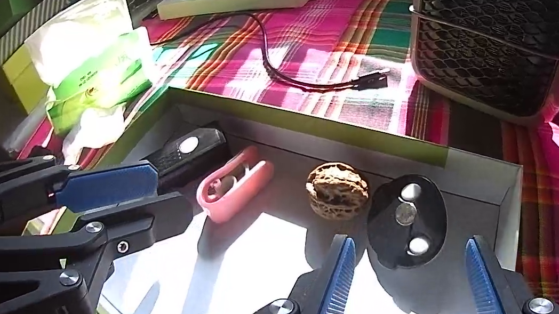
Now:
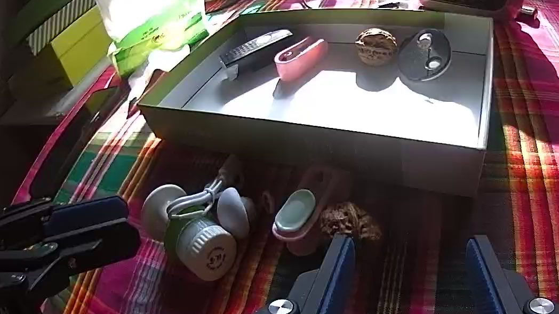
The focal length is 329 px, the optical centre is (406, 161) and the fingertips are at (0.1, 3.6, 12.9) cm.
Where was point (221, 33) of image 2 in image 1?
[147, 116]
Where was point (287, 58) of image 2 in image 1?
[215, 193]
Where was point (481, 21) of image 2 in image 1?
[501, 167]
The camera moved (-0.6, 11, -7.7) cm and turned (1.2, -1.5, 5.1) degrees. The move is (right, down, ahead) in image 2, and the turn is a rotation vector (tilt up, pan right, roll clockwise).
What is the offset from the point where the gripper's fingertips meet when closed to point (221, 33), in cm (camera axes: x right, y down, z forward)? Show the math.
Match in image 1: (147, 116)
Lens distortion: too large to triangulate
Depth ≈ 25.3 cm
Right of the camera ≈ -17.1 cm
Down from the camera ≈ -11.8 cm
Offset = (right, down, depth) - fingertips = (-17.1, -11.8, 25.3) - (0.1, 3.6, 12.9) = (-17.2, -15.4, 12.4) cm
Is that point where the fingertips would close? no
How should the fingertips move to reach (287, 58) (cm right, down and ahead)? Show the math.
Match in image 1: (215, 193)
Lens distortion: too large to triangulate
Depth ≈ 24.0 cm
Right of the camera ≈ -9.4 cm
Down from the camera ≈ -8.1 cm
Offset = (right, down, depth) - fingertips = (-9.4, -8.1, 24.0) - (0.1, 3.6, 12.9) = (-9.5, -11.7, 11.1) cm
Is that point where the fingertips would close? no
